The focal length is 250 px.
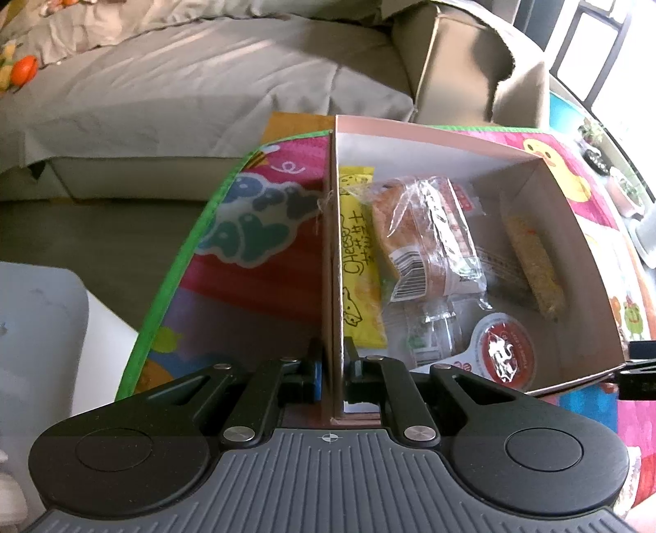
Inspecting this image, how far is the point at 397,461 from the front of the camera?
0.045 meters

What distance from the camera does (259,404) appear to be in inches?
2.62

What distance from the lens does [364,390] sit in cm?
9.2

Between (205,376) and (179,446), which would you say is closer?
(179,446)

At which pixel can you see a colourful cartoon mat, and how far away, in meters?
(254, 230), 0.199 meters

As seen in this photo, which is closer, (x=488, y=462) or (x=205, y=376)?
(x=488, y=462)

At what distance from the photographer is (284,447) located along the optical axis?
50mm

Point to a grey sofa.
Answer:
[184, 82]

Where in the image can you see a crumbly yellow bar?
[533, 263]

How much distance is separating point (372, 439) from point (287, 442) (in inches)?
0.84

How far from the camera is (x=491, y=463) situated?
0.121 feet

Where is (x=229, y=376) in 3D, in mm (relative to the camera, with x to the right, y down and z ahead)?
(-37, 37, 85)

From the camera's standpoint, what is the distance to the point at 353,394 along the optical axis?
9.2 cm

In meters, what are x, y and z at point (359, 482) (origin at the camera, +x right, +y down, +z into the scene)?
(0.006, 0.043, 0.039)

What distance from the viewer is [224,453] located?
45 millimetres

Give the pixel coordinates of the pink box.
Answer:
[430, 137]

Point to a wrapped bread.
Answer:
(427, 233)

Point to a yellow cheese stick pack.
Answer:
(360, 263)

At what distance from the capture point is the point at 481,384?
7.5 centimetres

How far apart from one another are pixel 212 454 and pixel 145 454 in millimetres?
18
